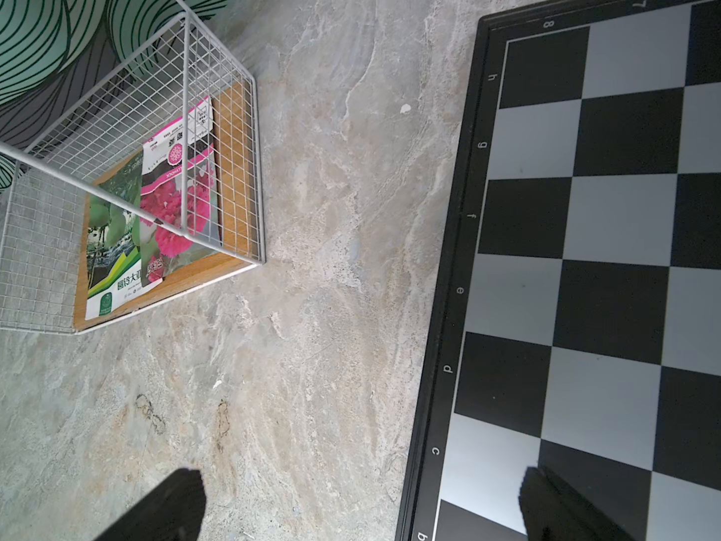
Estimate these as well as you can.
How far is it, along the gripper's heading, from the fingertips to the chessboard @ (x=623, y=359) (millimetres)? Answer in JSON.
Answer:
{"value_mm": 59}
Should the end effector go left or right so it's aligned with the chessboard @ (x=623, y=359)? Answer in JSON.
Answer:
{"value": "right"}
